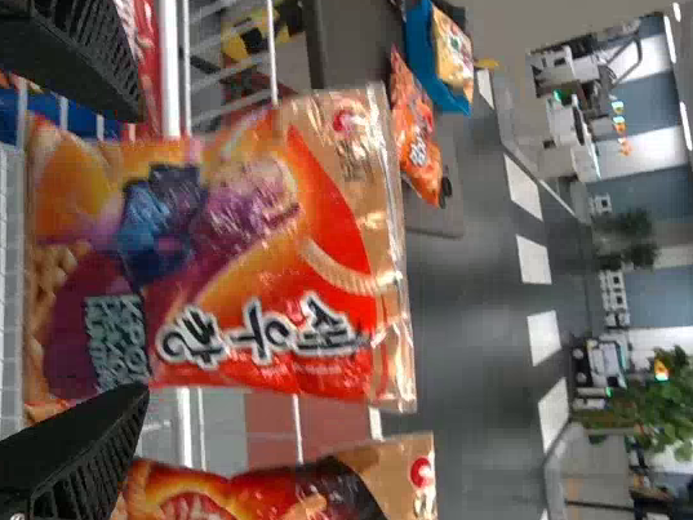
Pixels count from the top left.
Q1. Camera distance of pixel <420, 394>?
A1. approximately 9.8 ft

Q2. Camera distance of pixel <407, 43>?
A2. approximately 4.3 ft

Q3. Camera distance of pixel <321, 16>?
A3. approximately 3.2 ft

